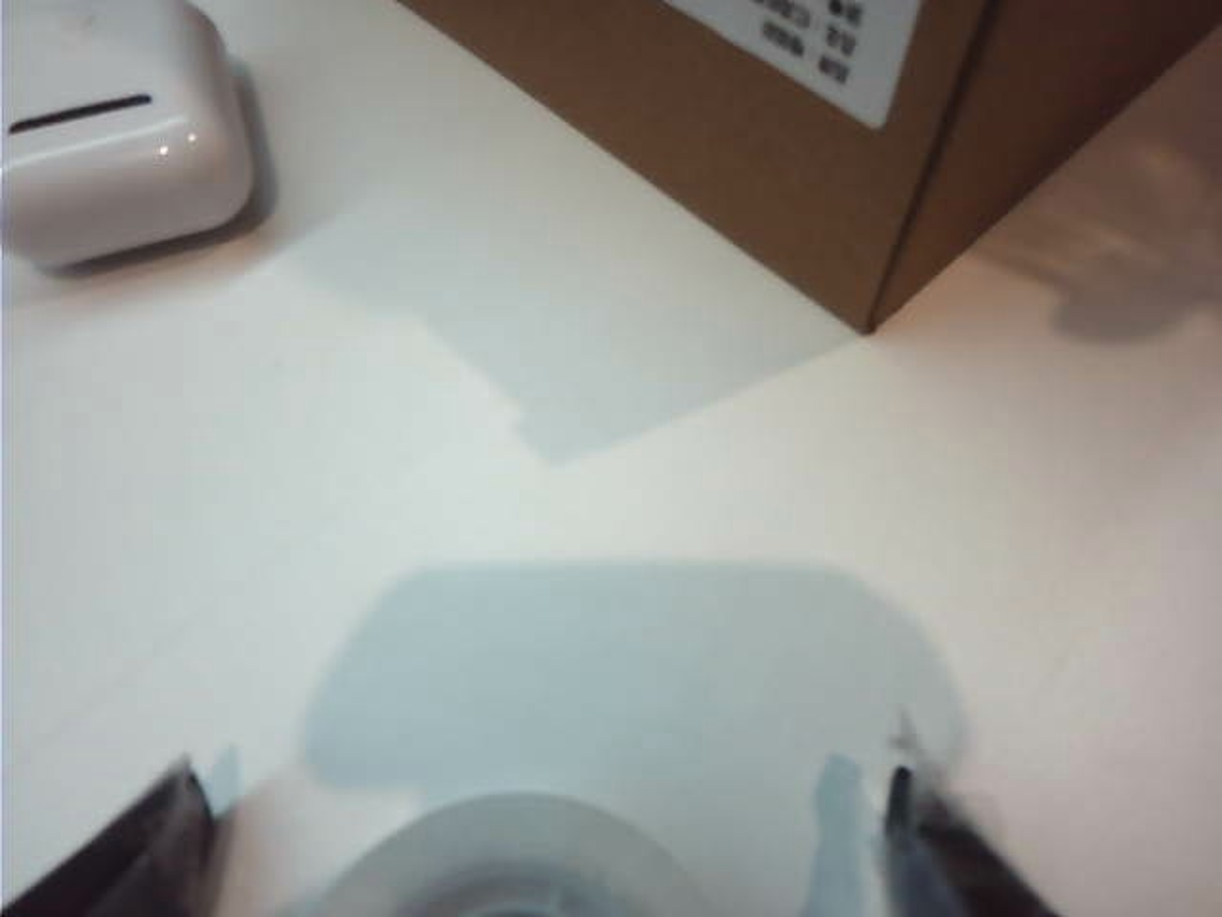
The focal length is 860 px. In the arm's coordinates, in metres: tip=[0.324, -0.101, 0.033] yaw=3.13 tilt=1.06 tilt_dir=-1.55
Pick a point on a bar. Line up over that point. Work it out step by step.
Bar: pixel (83, 113)
Where the gripper would land: (543, 810)
Error right in the image ≈ -0.071 m
Error up in the image ≈ 0.092 m
Image right, in the arm's axes = (cos(yaw), sin(yaw)) = (cos(3.13), sin(3.13)) = (-1.000, 0.012)
Image up, in the arm's axes = (-sin(yaw), cos(yaw)) = (-0.012, -1.000)
Move = error right · image right + error up · image up = -0.071 · (-1.000, 0.012) + 0.092 · (-0.012, -1.000) = (0.070, -0.093) m
Target = tip + move = (0.324, -0.101) + (0.070, -0.093) = (0.394, -0.194) m
Distance to move = √(0.070² + (-0.093)²) = 0.116 m
Already lined up (within 0.02 m)? 0.116 ≥ 0.02, so no
